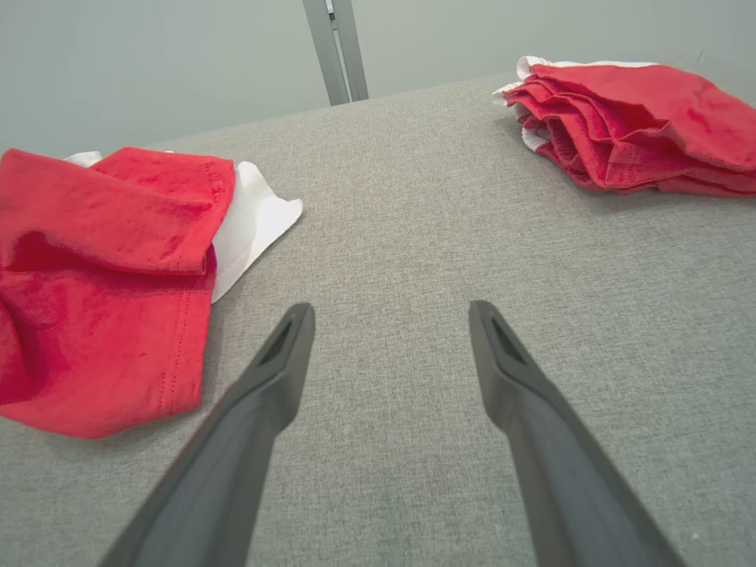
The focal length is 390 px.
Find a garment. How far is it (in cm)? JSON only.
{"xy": [86, 276], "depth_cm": 22.3}
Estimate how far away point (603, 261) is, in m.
0.214
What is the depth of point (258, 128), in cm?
43.5
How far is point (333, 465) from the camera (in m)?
0.174
